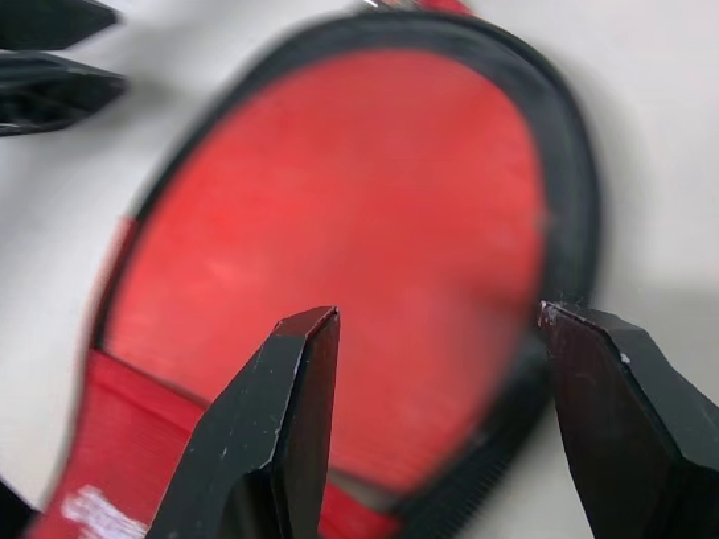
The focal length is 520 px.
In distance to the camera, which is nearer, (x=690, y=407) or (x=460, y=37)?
(x=690, y=407)

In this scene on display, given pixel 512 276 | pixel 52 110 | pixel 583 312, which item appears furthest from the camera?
pixel 52 110

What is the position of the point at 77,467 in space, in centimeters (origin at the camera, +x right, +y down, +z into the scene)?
(-10.0, 7.0, 18.6)

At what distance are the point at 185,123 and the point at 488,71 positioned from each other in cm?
14.7

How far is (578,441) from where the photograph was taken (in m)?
0.082

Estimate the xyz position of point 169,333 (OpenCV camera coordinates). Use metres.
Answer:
(-0.070, 0.024, 0.194)

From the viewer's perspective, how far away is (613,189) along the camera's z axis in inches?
6.02

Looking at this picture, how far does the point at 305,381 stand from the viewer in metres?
0.073

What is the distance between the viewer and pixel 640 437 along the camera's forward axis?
65 millimetres

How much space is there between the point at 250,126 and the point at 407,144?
0.073m

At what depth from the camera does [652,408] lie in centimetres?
6.4

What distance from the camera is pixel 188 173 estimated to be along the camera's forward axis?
217mm

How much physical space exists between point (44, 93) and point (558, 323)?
0.200 m

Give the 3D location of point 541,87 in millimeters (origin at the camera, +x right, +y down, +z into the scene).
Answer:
(57, -57, 161)

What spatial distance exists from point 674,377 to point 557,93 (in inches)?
4.59

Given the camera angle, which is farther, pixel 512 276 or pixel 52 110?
pixel 52 110

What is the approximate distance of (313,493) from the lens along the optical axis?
7.5 cm

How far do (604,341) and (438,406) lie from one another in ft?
0.222

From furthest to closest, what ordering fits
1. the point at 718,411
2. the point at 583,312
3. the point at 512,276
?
1. the point at 512,276
2. the point at 583,312
3. the point at 718,411

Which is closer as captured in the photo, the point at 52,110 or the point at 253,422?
the point at 253,422

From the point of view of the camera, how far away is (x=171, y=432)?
178 millimetres

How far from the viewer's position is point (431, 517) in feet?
0.425

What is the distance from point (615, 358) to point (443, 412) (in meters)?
0.070
